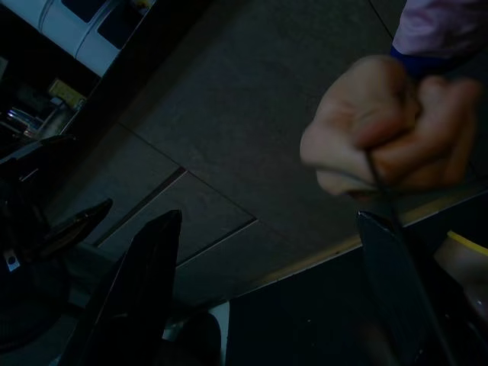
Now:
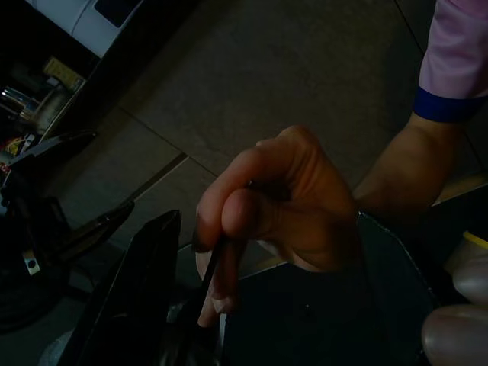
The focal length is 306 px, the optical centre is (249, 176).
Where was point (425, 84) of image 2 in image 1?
moved
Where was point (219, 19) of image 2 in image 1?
[214, 37]
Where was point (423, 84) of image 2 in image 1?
moved
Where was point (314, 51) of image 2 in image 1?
[305, 66]
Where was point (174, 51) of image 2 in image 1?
[171, 68]
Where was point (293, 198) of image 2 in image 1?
moved
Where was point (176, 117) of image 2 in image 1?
[174, 132]
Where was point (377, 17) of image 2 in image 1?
[364, 33]
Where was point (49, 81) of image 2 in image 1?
[52, 100]
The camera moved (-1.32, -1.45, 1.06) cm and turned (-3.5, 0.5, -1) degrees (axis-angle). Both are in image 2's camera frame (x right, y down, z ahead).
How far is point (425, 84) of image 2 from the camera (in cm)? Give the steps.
In image 1: it moved, so can't triangulate
Depth by eye ≈ 31.4 cm
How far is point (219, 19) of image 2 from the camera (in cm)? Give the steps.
In image 1: (214, 37)
Lens distortion: small
Without the rotation = (214, 37) rotated by (3.5, -0.5, 1) degrees = (213, 13)
Shift in x = 213 − 219 = -6 px, too small to triangulate
Depth by eye ≈ 49.7 cm
